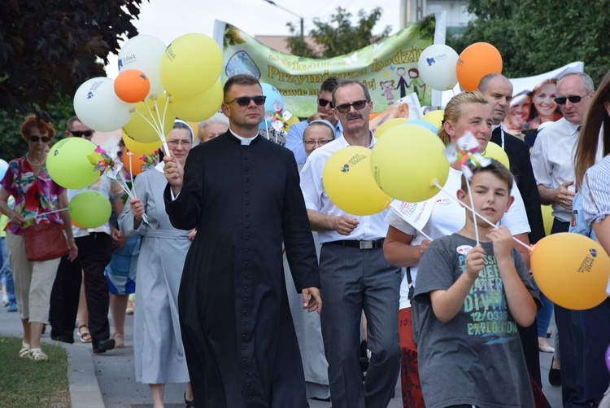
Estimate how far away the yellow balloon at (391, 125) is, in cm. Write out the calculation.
Opposite edges: (375, 137), (408, 118)
Physical size ≈ 28.0 cm
Size in pixels = sqrt((408 - 375)^2 + (137 - 118)^2) = 38 px
Focal length ≈ 1710 px
Distance from the camera = focal length * physical size / size in pixels = 1710 * 28.0 / 38 = 1260.0 cm
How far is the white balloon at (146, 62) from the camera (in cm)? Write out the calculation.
Opposite edges: (148, 34), (149, 96)
Physical size ≈ 37.6 cm
Size in pixels = sqrt((149 - 148)^2 + (96 - 34)^2) = 62 px
Distance from the camera = focal length * physical size / size in pixels = 1710 * 37.6 / 62 = 1037.0 cm
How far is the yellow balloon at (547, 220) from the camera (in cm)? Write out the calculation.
Opposite edges: (544, 205), (548, 235)
Physical size ≈ 25.3 cm
Size in pixels = sqrt((548 - 544)^2 + (235 - 205)^2) = 30 px
Distance from the camera = focal length * physical size / size in pixels = 1710 * 25.3 / 30 = 1442.1 cm
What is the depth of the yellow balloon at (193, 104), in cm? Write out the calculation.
Opposite edges: (171, 111), (222, 90)
Physical size ≈ 34.7 cm
Size in pixels = sqrt((222 - 171)^2 + (111 - 90)^2) = 55 px
Distance from the camera = focal length * physical size / size in pixels = 1710 * 34.7 / 55 = 1078.9 cm
